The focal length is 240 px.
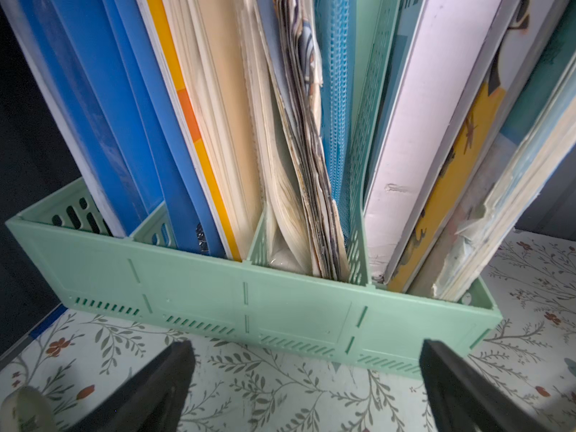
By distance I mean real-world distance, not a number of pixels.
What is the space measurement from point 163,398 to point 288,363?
135 millimetres

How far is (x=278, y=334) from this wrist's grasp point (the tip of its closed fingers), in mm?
102

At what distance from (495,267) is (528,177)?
0.252m

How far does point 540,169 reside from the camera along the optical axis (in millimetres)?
108

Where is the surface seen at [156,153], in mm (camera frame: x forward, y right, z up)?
(165, -86, 39)

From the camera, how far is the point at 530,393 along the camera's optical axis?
18.5cm

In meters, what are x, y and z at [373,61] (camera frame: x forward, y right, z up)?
(0.197, 0.072, 0.120)

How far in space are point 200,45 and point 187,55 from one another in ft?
0.033

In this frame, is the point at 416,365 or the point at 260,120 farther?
the point at 416,365

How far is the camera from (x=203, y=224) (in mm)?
195

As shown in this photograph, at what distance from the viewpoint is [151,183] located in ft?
0.609

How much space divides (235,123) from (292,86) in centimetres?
4.4

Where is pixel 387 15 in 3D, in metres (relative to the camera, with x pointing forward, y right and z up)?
(0.170, 0.072, 0.136)

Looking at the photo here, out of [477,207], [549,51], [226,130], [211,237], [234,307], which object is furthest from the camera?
[211,237]

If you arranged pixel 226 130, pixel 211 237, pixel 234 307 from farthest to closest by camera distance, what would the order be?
pixel 211 237, pixel 234 307, pixel 226 130

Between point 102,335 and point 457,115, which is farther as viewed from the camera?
point 102,335

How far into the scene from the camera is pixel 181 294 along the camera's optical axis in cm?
17.9

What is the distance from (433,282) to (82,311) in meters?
0.288

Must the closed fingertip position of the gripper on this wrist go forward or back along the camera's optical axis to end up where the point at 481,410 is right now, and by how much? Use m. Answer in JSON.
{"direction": "back", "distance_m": 0.035}

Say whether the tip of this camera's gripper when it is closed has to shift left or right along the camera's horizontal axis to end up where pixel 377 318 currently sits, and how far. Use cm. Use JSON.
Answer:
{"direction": "right", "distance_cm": 5.3}

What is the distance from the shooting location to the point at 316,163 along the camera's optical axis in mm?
154

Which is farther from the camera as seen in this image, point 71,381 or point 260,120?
point 71,381

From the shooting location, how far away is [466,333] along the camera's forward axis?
0.495 ft

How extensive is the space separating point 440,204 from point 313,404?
6.51 inches

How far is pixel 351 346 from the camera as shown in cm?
18.2

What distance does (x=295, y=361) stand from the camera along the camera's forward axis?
200 millimetres

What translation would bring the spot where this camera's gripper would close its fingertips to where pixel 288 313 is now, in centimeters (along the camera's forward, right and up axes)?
(7.7, -0.5, -1.4)
